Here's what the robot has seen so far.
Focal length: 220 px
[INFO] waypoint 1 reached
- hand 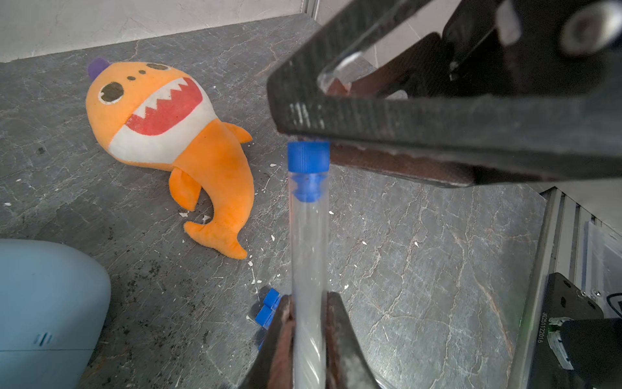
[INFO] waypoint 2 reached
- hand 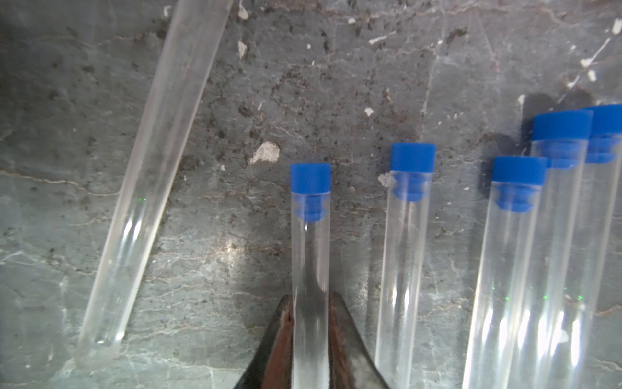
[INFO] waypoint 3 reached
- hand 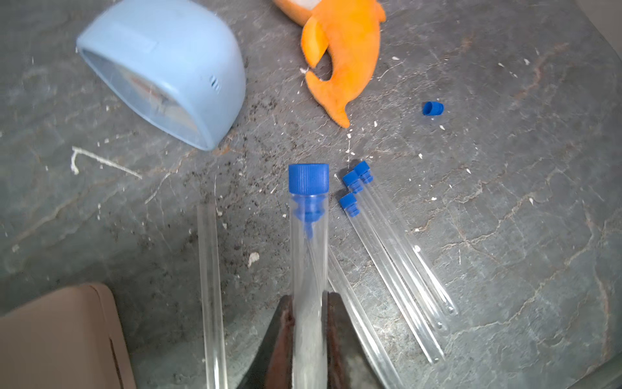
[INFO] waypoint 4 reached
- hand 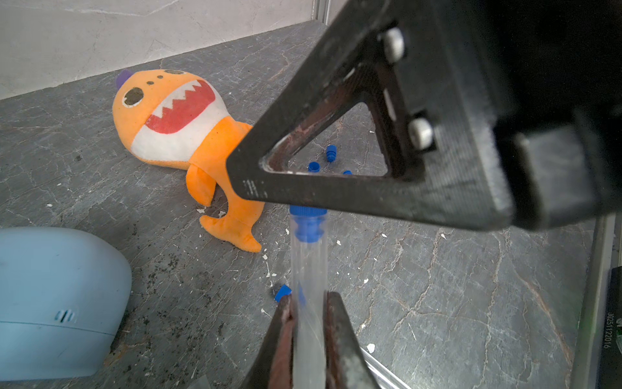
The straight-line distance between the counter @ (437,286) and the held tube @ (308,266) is 22.7 centimetres.
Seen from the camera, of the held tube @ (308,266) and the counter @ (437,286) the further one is the counter.
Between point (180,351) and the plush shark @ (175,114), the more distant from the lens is the plush shark @ (175,114).
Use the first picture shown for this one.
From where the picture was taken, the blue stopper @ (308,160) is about 7.6 centimetres away.
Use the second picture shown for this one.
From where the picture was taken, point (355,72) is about 8.8 centimetres away.
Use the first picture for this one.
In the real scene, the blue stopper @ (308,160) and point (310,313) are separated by 5.5 centimetres, point to point.
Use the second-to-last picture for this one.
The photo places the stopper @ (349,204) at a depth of 21.0 centimetres.
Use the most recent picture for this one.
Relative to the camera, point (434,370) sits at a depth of 20.1 centimetres.
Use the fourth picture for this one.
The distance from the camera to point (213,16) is 46.7 centimetres.
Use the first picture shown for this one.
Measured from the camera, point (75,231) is 21.8 centimetres away.
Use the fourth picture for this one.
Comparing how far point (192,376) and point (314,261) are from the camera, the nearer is point (314,261).
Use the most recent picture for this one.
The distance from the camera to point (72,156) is 27.7 centimetres.
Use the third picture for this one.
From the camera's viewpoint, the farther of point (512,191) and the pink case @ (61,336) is point (512,191).
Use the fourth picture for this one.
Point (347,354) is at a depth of 6.3 centimetres.
